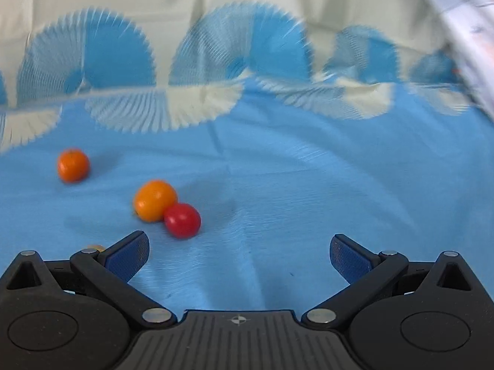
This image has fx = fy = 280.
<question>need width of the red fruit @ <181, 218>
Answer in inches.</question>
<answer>1.2 inches</answer>
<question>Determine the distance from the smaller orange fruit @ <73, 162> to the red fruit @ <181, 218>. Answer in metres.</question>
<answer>0.142 metres</answer>
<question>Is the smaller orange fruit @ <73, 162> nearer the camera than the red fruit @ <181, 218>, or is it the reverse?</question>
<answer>the red fruit</answer>
